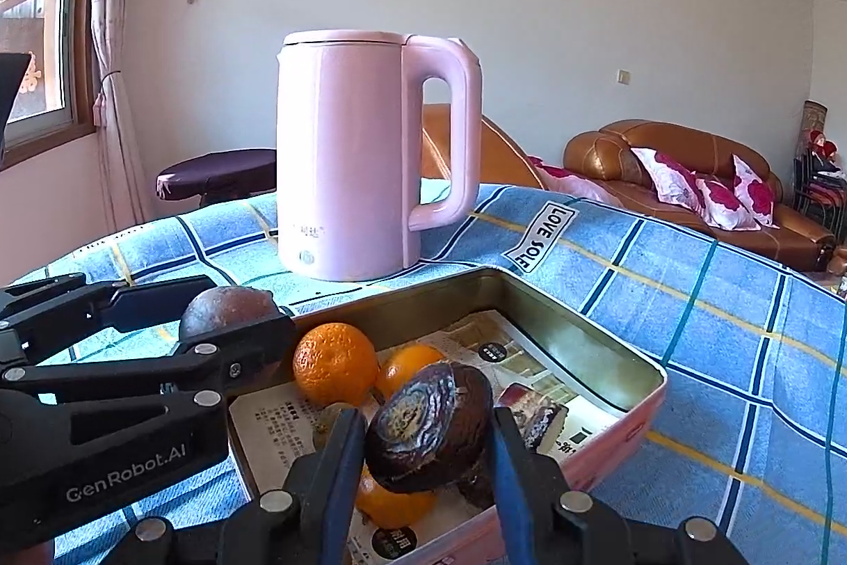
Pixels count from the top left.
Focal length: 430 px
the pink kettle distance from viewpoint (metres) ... 0.34
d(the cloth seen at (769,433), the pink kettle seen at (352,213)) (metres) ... 0.35
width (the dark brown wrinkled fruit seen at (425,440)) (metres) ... 0.04
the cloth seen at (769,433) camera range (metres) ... 0.20
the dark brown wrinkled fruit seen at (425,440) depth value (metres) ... 0.11
